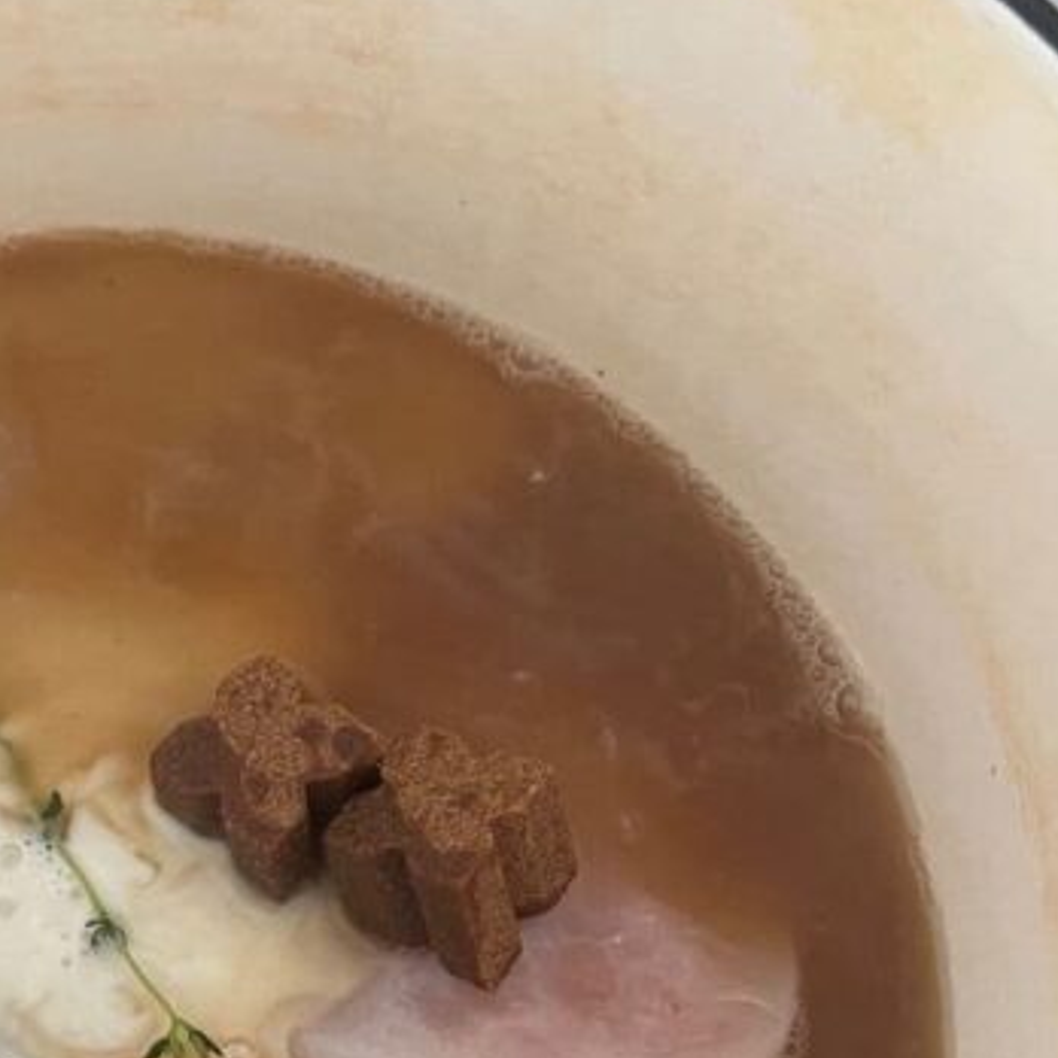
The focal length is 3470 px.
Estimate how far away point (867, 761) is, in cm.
44.4
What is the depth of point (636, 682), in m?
0.447
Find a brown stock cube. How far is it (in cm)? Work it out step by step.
Location: (475, 846)
Edges: (445, 728), (503, 974)
Span in the image = √((503 − 445)² + (974 − 728)²) = 253 px
Actual span ≈ 3.0 cm
Depth = focal length × actual span / span in the image = 3470 × 3.0 / 253 = 41.1 cm
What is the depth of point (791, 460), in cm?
43.7
